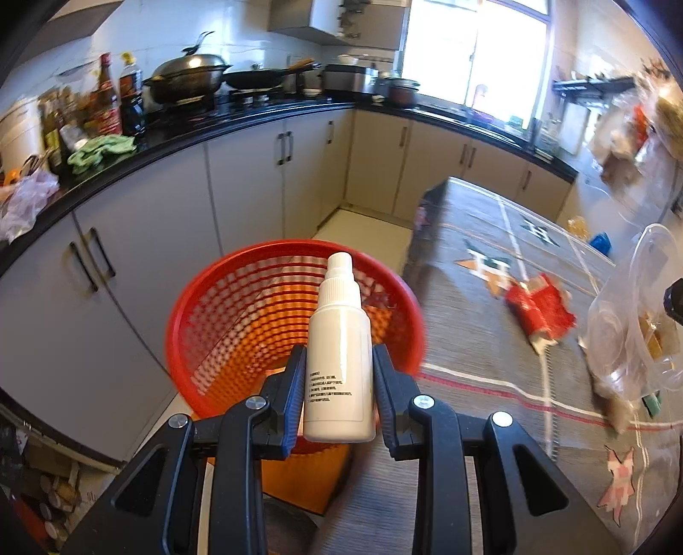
<question>Distance of the spot at pixel x=169, y=248 from the lens, in inches? Number only.</question>
<answer>22.9</answer>
<question>Is the spot at pixel x=433, y=259 nearer to the point the photo was taken from than the white spray bottle? Answer yes or no.</question>
<answer>no</answer>
<question>Give me the range from the camera to the spot at pixel x=397, y=102. In inches, please. Number only.</question>
<answer>58.3</answer>
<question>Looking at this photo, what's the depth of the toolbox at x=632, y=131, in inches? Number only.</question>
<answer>not in frame</answer>
<question>Let me know the depth of the black counter at x=239, y=115. In inches, please. Number only.</question>
<answer>25.7</answer>
